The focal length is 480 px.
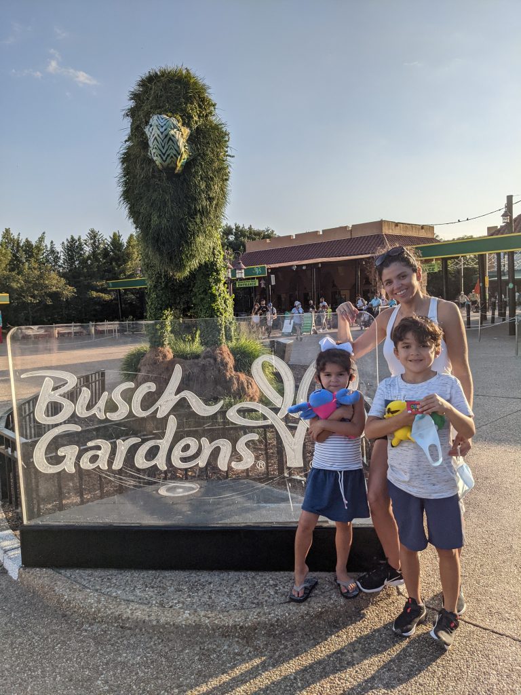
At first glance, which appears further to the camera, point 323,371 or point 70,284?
point 70,284

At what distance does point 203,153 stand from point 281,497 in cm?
396

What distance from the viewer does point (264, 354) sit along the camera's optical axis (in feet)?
9.89

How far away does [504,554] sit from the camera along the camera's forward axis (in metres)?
2.68

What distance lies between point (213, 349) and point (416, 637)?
74.7 inches

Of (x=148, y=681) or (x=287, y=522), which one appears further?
(x=287, y=522)

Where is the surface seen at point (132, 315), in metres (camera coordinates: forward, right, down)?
(35.38, -9.44, -2.33)

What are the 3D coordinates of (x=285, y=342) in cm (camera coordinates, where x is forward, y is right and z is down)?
(296, 15, -3)

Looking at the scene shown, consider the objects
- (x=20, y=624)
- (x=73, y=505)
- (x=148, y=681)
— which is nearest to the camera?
(x=148, y=681)

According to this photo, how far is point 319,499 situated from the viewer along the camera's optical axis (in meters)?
2.27

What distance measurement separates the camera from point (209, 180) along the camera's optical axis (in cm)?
534

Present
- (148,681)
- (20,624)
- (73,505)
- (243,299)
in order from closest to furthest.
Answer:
(148,681) < (20,624) < (73,505) < (243,299)

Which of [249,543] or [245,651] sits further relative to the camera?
[249,543]

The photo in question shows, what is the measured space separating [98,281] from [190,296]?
3202cm

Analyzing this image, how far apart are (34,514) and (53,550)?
0.80 ft

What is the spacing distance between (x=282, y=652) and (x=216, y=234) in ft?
14.8

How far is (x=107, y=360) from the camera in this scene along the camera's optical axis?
10.1ft

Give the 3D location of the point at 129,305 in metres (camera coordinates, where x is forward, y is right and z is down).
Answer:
(35.28, -9.66, -3.12)

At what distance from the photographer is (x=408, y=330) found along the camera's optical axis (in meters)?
2.01

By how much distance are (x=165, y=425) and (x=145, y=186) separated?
3383 mm

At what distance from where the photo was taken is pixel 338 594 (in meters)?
2.33

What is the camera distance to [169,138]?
16.0 ft

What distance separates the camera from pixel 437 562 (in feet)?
8.75
